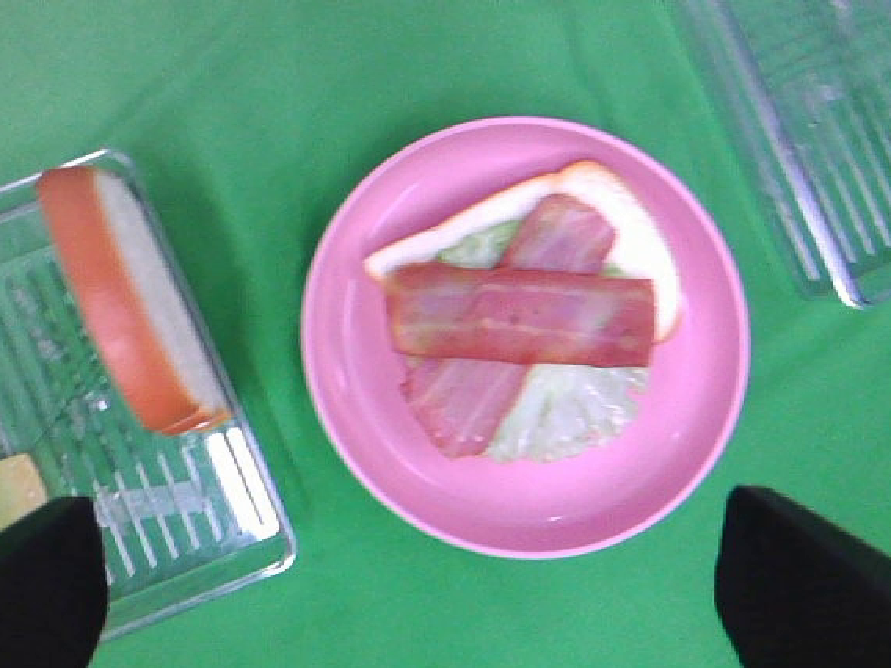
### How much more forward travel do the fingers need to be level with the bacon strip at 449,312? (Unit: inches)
Approximately 9.3 inches.

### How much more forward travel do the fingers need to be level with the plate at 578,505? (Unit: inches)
Approximately 8.7 inches.

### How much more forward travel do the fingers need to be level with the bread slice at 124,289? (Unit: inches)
Approximately 5.2 inches.

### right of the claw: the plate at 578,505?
Yes.

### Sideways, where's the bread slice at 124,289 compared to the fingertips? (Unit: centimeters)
8.7 centimeters left.

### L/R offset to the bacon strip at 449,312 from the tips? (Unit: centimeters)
2.2 centimeters right.

